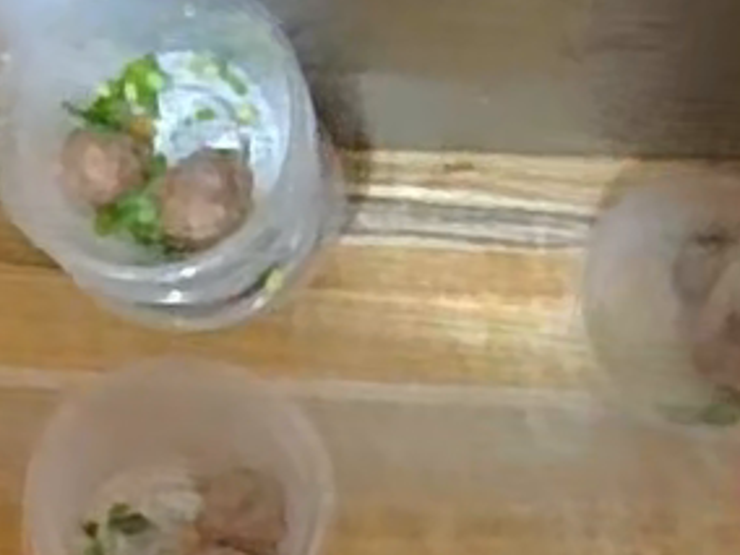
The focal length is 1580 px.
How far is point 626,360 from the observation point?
670mm

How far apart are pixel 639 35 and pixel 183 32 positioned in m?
0.17

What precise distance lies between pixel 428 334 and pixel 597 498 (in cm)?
10.0

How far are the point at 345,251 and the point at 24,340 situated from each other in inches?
5.59

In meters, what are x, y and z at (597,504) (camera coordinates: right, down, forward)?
(0.094, 0.094, 0.654)

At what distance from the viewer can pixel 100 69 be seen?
0.59 metres

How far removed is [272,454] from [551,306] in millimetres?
150

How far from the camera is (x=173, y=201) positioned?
576mm

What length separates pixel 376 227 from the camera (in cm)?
69.3

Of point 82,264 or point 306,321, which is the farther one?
point 306,321

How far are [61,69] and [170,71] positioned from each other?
4.3cm

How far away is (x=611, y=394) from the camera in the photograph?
0.67m

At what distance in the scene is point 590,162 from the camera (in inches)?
28.11

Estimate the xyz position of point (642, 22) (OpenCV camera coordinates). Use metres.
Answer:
(0.096, -0.090, 0.552)

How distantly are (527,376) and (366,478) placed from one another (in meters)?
0.08

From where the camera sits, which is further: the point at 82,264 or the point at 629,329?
the point at 629,329

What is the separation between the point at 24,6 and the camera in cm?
56.7

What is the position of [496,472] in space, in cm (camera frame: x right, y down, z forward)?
(5.2, 8.1, 65.5)

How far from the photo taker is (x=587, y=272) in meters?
0.68

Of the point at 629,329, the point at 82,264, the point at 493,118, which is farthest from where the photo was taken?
the point at 493,118

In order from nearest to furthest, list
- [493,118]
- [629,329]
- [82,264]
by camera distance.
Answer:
[82,264], [629,329], [493,118]

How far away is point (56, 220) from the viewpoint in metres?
0.57
